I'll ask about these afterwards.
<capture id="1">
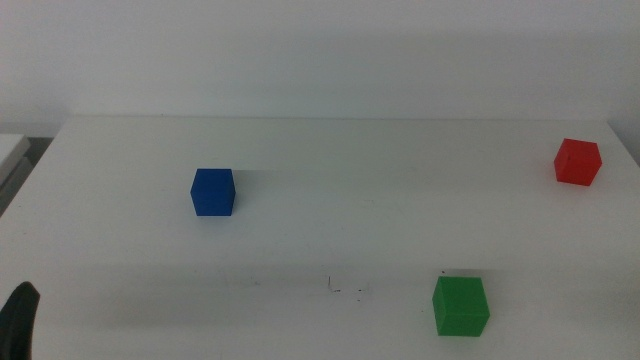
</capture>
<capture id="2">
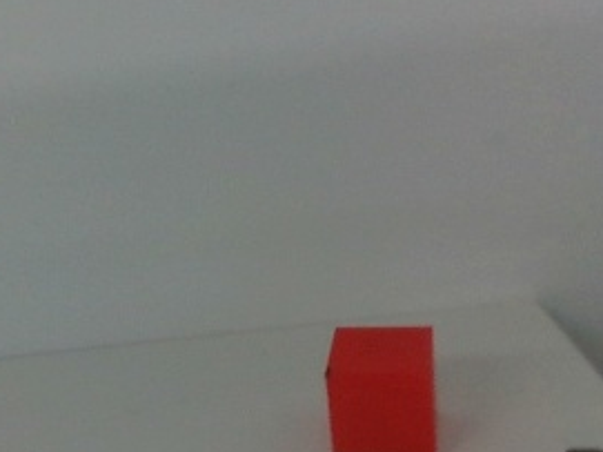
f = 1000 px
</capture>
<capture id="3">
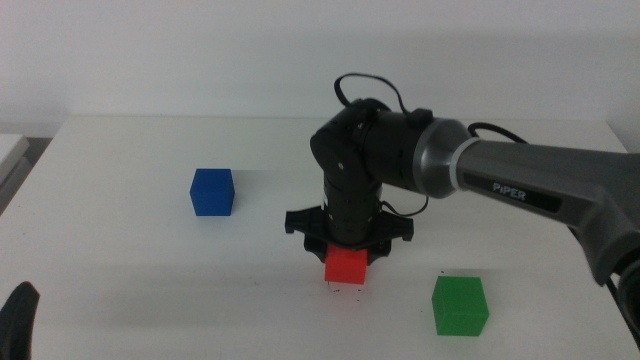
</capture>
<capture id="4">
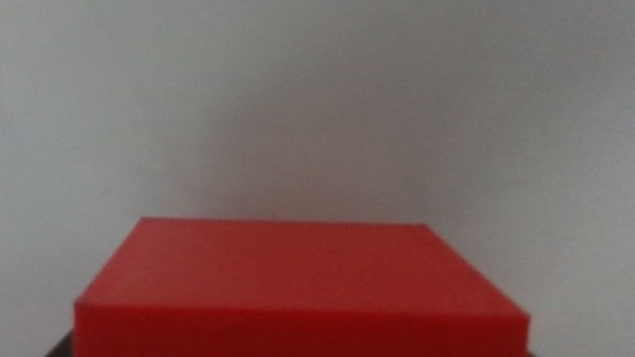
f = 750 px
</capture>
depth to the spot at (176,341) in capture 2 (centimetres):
63.0
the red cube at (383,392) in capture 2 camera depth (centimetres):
48.8
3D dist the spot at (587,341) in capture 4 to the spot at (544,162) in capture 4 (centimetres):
3.9
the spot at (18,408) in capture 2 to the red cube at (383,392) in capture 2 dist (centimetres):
21.2
